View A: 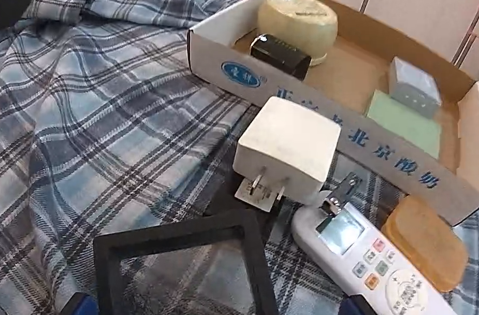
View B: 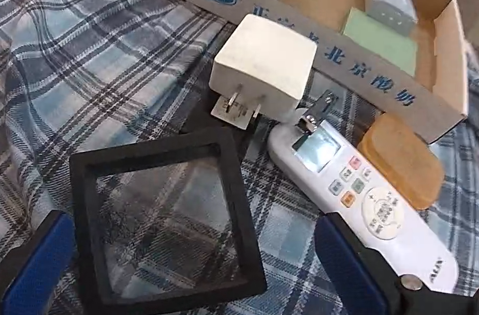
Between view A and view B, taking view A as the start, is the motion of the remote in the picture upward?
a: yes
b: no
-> a: yes
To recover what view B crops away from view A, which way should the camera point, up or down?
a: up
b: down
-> a: up
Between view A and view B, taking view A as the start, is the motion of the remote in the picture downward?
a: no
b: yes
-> a: no
